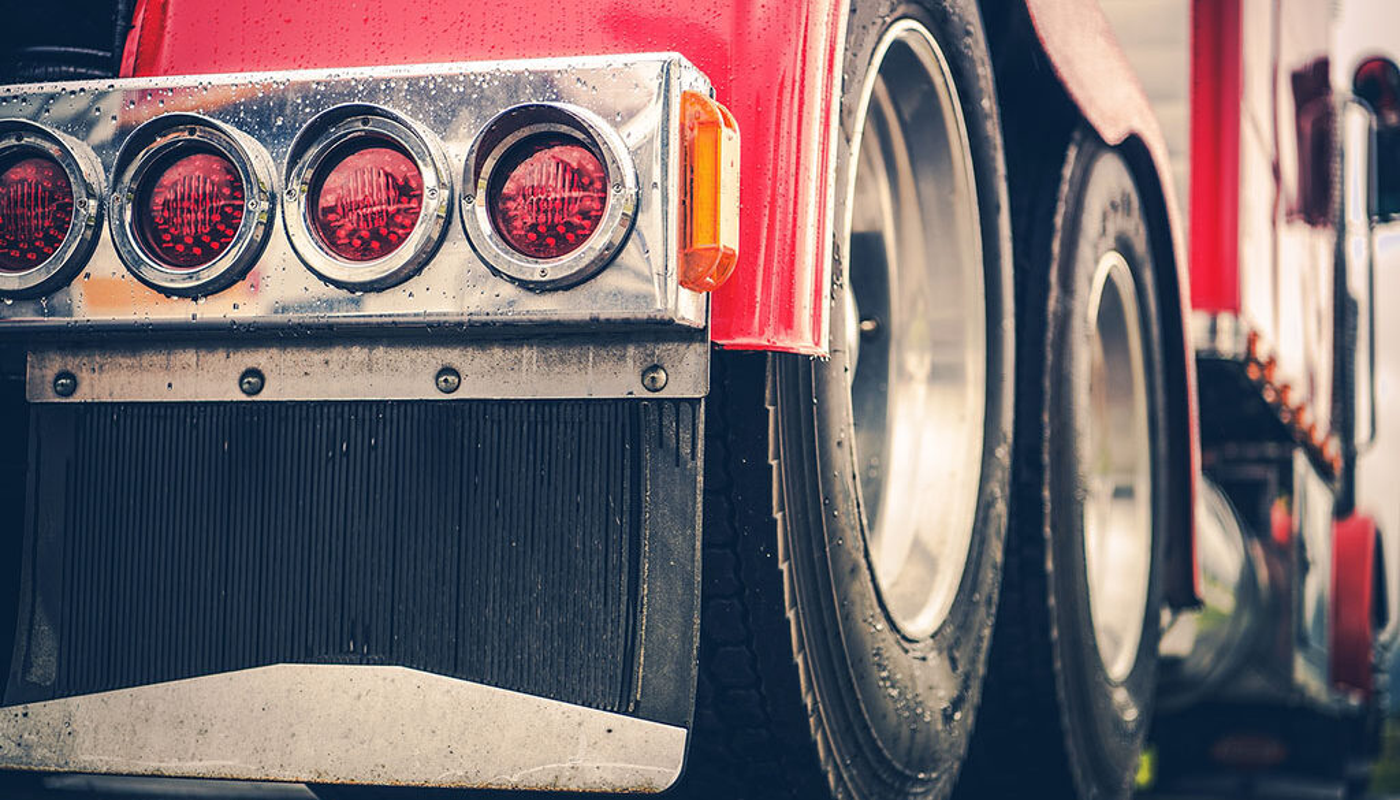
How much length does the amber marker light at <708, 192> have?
0.15 metres
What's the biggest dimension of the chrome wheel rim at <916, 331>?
0.70 metres
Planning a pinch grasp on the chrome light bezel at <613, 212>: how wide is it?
0.15 metres
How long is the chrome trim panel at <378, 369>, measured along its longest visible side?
0.57 metres
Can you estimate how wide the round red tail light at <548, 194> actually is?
0.15 metres
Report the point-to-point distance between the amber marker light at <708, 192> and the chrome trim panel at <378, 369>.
0.32 metres
